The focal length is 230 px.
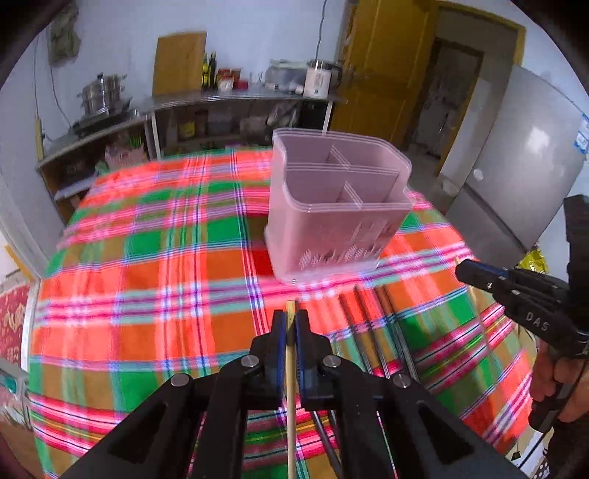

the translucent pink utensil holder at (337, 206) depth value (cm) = 19.0
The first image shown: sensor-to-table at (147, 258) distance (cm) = 24.7
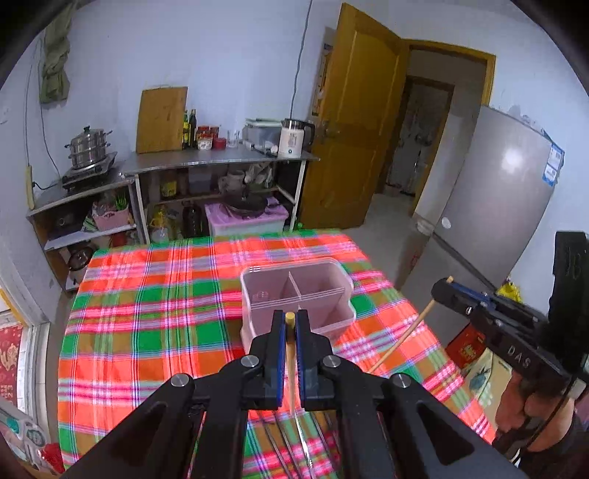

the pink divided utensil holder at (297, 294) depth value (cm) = 31.0
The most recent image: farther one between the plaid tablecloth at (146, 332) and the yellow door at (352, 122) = yellow door
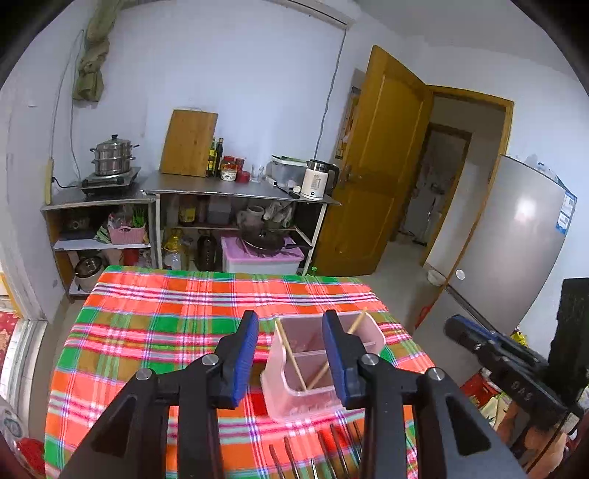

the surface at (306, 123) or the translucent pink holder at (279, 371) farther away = surface at (306, 123)
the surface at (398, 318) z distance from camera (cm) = 171.5
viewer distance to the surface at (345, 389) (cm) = 6.5
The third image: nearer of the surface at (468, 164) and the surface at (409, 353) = surface at (409, 353)
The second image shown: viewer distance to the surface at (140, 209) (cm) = 101.4
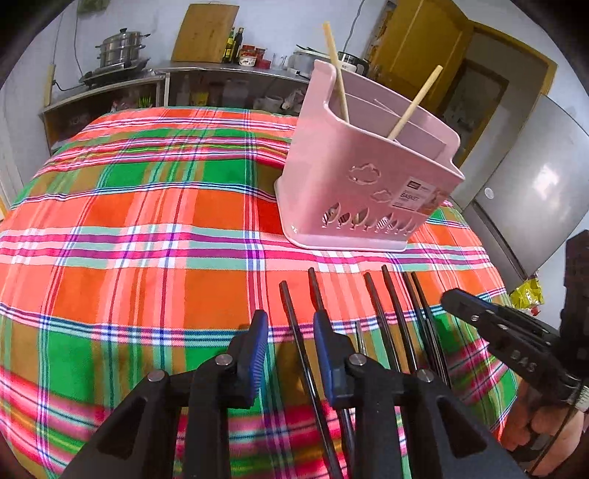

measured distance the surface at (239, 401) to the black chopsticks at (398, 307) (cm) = 15.6
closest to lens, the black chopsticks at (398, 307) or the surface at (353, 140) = surface at (353, 140)
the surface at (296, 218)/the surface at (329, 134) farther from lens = surface at (296, 218)
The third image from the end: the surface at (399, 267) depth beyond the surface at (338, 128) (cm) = 42.6
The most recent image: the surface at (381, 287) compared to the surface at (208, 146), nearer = surface at (381, 287)
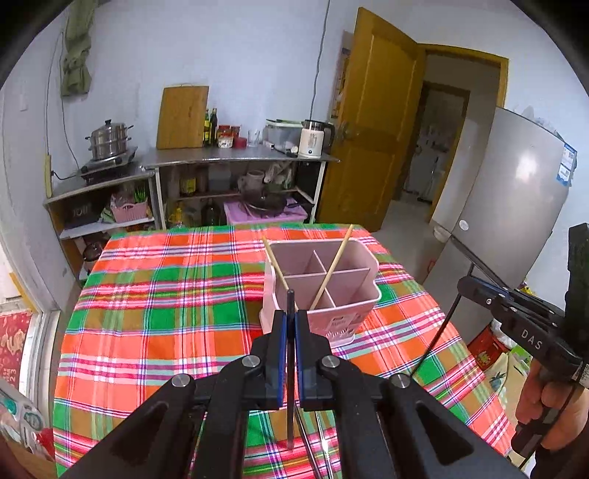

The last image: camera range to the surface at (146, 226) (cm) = 123.4
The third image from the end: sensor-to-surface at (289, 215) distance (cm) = 173.6
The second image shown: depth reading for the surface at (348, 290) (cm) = 32.5
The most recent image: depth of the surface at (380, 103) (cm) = 131.9
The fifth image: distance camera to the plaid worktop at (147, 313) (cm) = 31.9
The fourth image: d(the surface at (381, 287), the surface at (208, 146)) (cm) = 24.7
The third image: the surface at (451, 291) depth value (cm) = 99.5
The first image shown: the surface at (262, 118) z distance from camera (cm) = 135.3
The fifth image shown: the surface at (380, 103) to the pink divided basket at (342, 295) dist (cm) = 167.2
